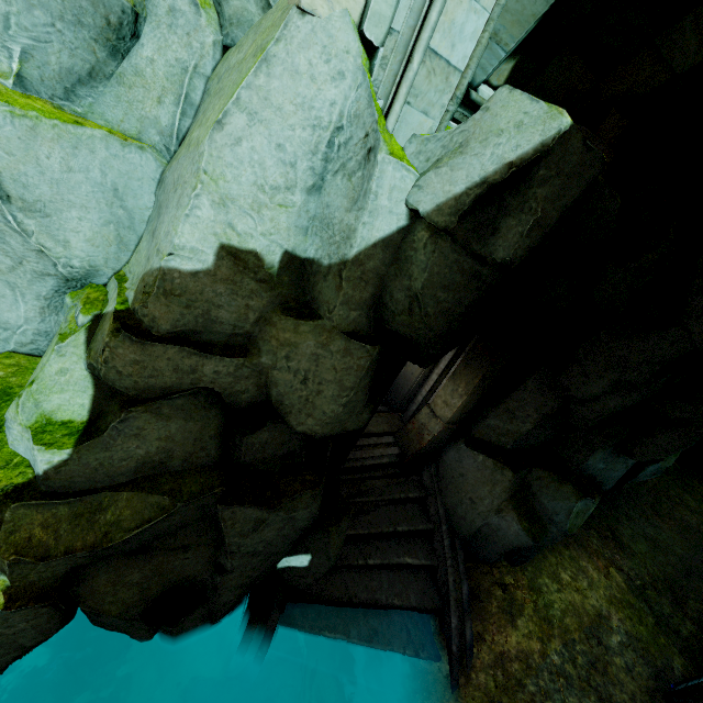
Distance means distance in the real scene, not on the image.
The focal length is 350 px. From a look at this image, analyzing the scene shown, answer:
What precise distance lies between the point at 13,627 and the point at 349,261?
5.13 meters

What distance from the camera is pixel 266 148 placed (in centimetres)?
303

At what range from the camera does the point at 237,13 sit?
3.32 metres

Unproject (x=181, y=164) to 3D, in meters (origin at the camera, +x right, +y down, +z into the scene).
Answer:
(-1.55, -1.71, 3.21)

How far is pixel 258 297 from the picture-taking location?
3572 millimetres

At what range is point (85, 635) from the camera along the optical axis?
5586 millimetres

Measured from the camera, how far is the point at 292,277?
12.2 feet

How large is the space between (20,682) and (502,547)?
8.40 m

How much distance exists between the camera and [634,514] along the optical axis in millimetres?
11711

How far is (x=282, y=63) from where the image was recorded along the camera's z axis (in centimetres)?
276

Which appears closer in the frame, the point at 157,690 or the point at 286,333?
the point at 286,333

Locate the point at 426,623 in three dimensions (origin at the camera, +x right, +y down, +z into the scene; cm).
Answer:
(154, 557, 720)

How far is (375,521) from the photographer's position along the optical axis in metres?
7.60

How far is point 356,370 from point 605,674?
8676 millimetres

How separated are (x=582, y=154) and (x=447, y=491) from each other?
728 centimetres

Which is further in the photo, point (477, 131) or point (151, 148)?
point (151, 148)

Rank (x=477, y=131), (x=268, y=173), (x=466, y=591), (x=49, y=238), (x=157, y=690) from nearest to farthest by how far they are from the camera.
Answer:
(x=477, y=131) < (x=268, y=173) < (x=49, y=238) < (x=157, y=690) < (x=466, y=591)

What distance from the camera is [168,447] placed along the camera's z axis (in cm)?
388

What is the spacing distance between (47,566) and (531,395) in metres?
8.18

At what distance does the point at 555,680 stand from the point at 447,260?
27.8ft

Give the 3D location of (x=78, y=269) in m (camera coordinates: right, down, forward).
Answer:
(-2.87, -0.86, 3.69)

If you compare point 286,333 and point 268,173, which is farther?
point 286,333

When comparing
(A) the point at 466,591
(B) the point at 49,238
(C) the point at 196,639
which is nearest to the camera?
(B) the point at 49,238
